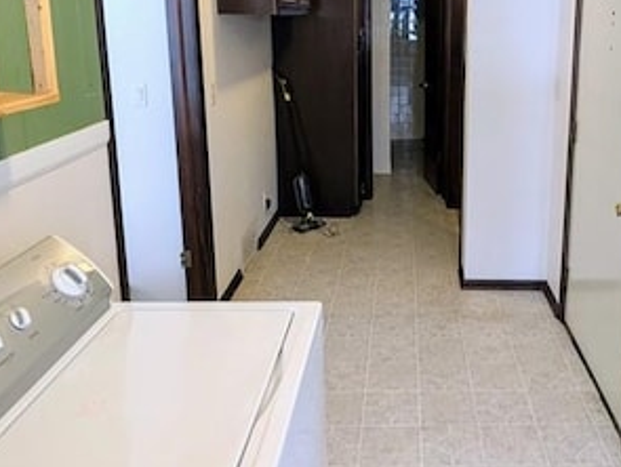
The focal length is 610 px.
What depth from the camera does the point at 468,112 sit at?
3.11m

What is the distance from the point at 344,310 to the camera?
3352 millimetres

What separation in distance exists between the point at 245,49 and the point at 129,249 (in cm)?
144

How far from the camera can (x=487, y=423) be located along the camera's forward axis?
242cm

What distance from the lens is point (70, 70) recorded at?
72.8 inches

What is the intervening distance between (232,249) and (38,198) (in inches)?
73.7

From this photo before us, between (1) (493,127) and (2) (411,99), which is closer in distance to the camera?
(1) (493,127)

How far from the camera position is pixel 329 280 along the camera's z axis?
3716 mm

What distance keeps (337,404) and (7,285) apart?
1.51 m

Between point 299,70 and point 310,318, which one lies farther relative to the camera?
point 299,70

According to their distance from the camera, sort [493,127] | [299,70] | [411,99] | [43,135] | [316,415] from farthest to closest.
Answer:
[411,99] → [299,70] → [493,127] → [43,135] → [316,415]

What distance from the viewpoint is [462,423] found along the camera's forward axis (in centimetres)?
243

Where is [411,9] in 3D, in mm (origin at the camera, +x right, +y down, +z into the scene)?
(1056, -2344, 6004)

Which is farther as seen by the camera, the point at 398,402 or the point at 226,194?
the point at 226,194

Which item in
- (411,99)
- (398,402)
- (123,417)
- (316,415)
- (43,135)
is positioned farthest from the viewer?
(411,99)

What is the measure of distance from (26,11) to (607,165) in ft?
6.56

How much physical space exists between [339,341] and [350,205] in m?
1.87

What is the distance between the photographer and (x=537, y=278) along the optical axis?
338 centimetres

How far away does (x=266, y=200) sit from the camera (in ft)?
14.5

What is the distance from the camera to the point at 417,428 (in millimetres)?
2437

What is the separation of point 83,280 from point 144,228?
1.63 m

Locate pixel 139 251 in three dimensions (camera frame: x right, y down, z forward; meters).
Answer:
(-0.79, 0.06, 3.15)

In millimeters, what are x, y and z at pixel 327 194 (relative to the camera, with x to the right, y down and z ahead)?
(156, -321, 4769)
